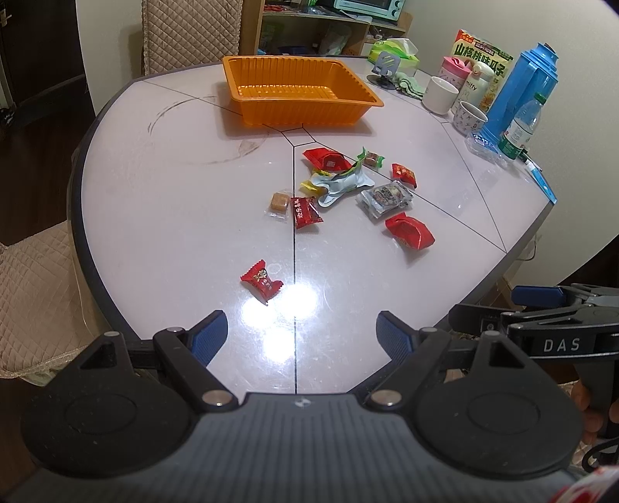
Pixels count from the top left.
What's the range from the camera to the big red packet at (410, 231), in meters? 0.366
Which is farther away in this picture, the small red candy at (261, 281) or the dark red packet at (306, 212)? dark red packet
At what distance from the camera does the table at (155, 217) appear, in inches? 13.2
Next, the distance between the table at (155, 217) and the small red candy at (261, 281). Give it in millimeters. 168
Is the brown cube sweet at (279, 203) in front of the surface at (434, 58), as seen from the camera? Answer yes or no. Yes
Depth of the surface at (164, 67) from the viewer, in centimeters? 96.6
